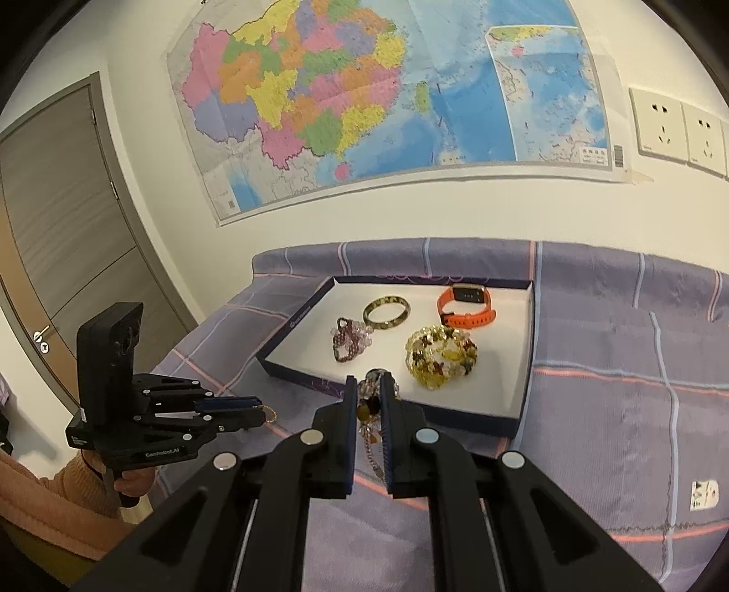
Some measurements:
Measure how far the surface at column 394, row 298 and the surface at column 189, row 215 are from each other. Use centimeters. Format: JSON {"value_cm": 88.1}
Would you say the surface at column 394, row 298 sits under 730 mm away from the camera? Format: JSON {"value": true}
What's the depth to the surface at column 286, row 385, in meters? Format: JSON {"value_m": 0.318}
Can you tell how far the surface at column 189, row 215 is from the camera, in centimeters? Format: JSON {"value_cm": 82.2}
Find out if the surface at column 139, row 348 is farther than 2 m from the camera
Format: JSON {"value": false}
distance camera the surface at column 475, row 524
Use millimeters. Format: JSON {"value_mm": 42}
